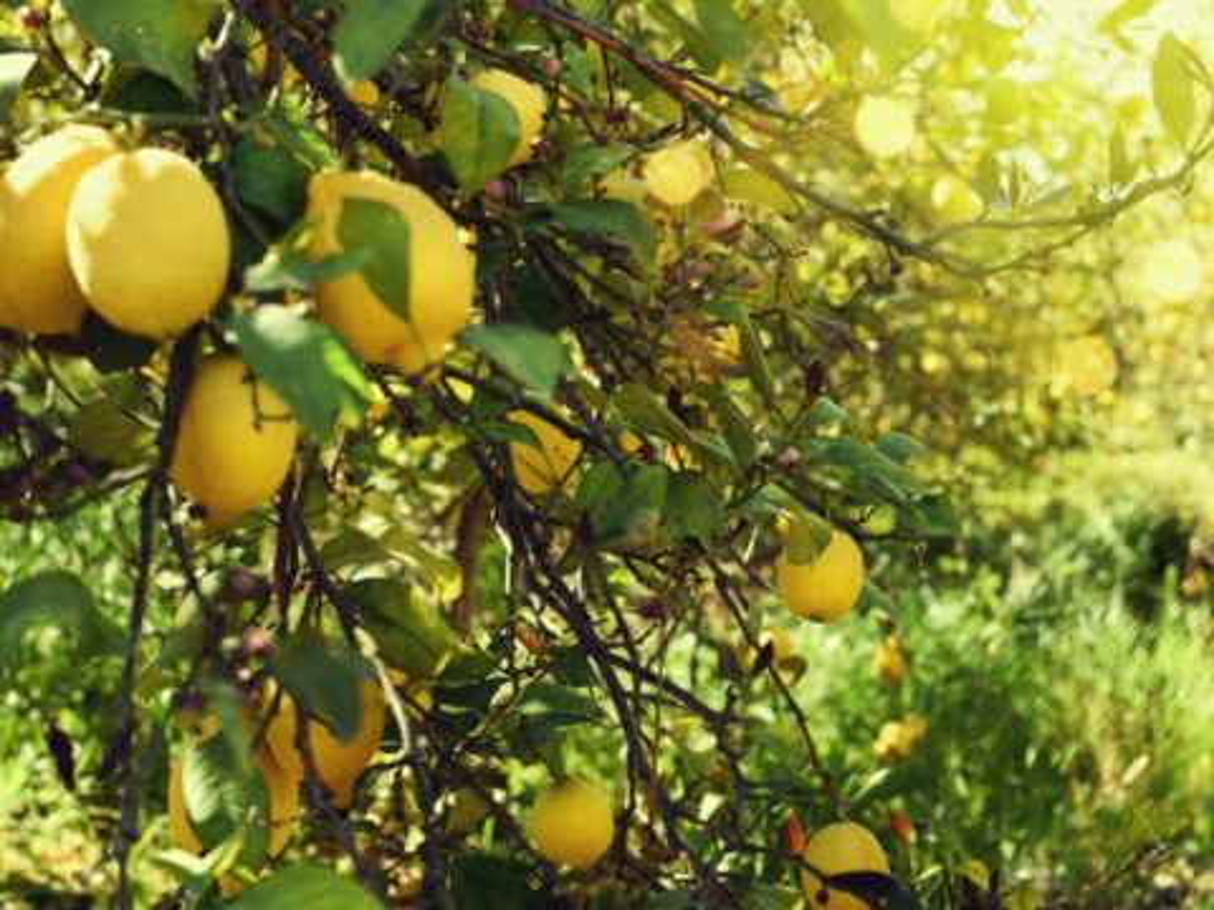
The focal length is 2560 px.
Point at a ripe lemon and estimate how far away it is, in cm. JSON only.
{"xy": [426, 274], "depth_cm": 106.4}
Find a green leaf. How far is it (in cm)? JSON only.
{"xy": [304, 367], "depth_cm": 95.9}
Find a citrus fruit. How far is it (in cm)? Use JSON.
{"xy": [147, 241], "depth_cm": 100.1}
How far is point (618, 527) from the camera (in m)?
1.297
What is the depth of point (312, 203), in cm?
107.6
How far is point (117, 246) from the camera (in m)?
1.009
